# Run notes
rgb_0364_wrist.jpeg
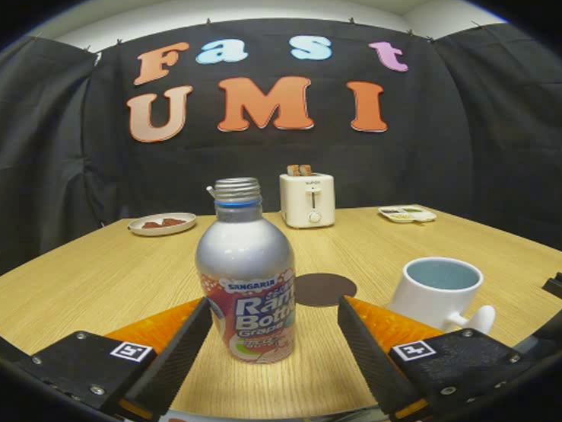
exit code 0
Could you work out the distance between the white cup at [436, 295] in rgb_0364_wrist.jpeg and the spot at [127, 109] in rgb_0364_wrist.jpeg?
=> 44.2 inches.
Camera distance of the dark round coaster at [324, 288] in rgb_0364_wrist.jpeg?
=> 11.7 inches.
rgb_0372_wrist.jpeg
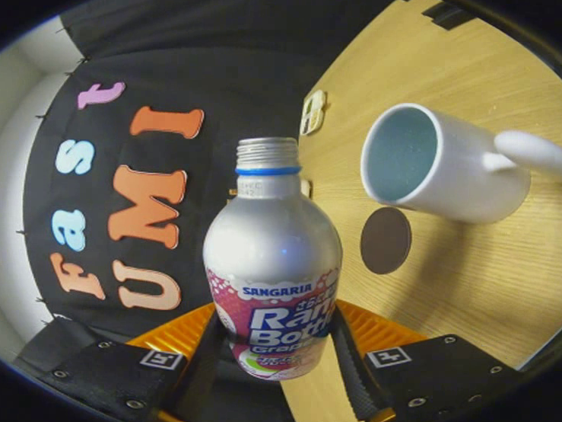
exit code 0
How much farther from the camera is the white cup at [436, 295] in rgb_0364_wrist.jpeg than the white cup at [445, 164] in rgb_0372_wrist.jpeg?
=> 1.9 inches.
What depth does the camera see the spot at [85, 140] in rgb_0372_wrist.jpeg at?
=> 25.0 inches.
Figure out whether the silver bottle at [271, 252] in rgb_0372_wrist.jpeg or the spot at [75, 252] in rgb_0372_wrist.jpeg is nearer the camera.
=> The silver bottle at [271, 252] in rgb_0372_wrist.jpeg.
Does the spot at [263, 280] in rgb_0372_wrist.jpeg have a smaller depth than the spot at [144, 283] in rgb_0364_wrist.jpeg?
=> Yes.
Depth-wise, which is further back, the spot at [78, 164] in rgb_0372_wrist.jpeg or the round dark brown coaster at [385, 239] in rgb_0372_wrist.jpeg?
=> The spot at [78, 164] in rgb_0372_wrist.jpeg.
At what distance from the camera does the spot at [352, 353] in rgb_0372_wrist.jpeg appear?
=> 3.1 inches.
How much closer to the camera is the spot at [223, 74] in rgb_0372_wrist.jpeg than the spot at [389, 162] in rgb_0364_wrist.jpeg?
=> 8.3 inches.
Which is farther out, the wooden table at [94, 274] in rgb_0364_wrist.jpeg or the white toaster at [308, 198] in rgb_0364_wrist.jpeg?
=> The white toaster.
